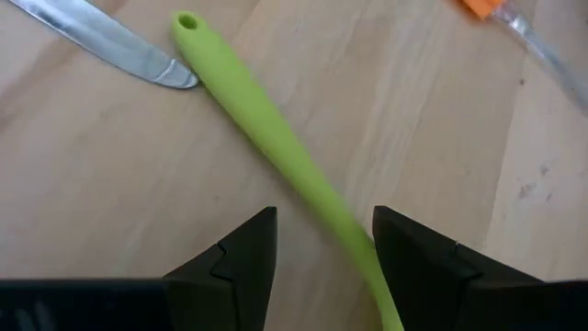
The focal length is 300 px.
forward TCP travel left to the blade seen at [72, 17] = 2.7 centimetres.
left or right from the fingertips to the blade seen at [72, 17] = Left.
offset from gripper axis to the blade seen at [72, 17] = 9.5 centimetres left, 7.0 centimetres up.
